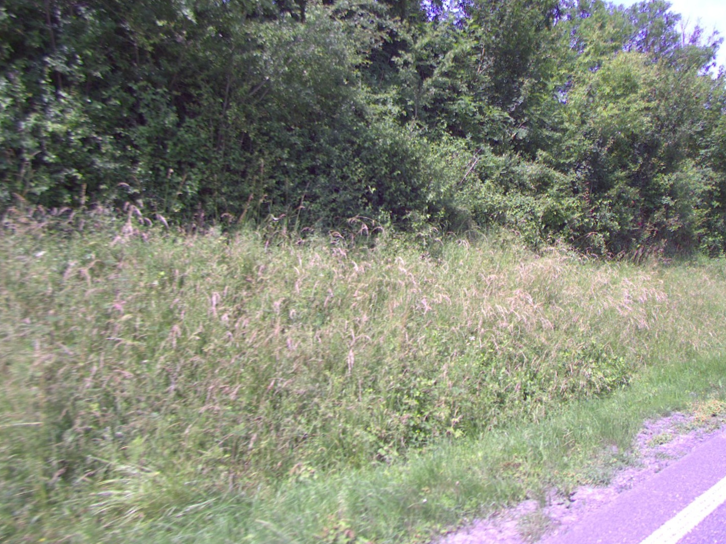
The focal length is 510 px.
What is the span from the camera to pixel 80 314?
427 centimetres

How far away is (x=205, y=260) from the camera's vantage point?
19.0ft

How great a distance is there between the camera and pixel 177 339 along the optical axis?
4.50 m

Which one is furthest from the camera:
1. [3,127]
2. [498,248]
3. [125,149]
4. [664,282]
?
[664,282]

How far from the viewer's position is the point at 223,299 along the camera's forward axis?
18.0ft

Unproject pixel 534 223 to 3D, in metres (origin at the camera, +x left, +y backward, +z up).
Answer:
(-3.64, -10.59, 0.98)

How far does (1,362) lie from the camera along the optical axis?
153 inches

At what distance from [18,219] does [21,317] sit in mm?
1679

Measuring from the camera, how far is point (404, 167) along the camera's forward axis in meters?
8.48

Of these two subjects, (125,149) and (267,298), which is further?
(125,149)

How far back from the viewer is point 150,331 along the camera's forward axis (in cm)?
464

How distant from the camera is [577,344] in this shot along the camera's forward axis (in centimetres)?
741

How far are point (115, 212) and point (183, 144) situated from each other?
1.21 metres

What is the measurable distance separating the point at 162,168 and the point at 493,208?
6.53m

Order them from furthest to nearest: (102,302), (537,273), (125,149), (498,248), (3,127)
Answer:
(498,248) → (537,273) → (125,149) → (3,127) → (102,302)

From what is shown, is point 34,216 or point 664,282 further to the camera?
point 664,282

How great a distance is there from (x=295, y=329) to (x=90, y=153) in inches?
119

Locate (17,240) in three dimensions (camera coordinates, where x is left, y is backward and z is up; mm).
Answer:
(3306, -5088, 294)

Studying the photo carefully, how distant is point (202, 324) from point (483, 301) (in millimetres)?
3946

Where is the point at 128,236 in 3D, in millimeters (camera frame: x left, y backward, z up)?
(2359, -5301, 345)

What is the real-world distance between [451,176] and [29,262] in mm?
6839

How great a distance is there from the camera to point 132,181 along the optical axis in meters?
6.14

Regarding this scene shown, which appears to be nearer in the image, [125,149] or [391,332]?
[391,332]
